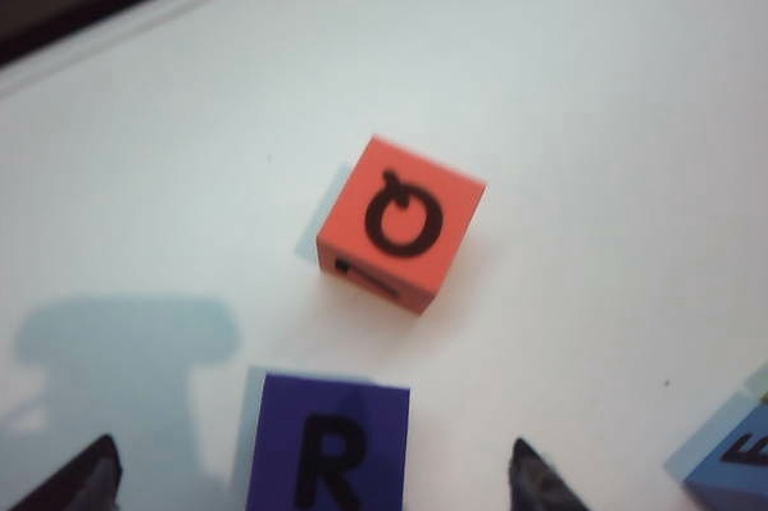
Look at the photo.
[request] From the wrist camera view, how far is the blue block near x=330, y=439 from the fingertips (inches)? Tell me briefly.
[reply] 4.2in, roughly.
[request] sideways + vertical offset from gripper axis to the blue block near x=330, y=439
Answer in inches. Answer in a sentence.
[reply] Move the gripper 0.2in left and 3.1in down.
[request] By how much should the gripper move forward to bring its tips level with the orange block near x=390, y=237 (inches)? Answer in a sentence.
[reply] It's 5.0in.
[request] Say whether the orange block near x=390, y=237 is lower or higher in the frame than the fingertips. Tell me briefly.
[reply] The orange block near x=390, y=237 is higher in the frame.
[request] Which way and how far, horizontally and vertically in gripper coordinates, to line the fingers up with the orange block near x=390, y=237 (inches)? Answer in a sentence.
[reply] Go 0.6in right and 1.2in down.
